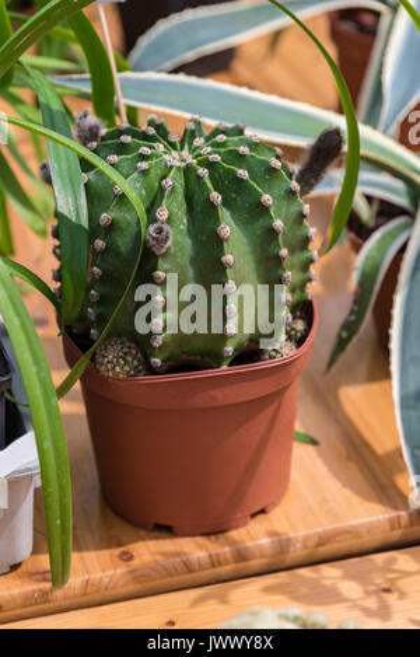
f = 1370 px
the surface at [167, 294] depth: 554 mm
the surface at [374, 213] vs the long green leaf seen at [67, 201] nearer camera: the long green leaf seen at [67, 201]
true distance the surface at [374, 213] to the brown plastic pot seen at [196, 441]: 218 mm
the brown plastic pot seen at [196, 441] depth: 588 mm
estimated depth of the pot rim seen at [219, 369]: 568 mm
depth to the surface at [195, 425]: 583 mm
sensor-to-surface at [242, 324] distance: 567 mm
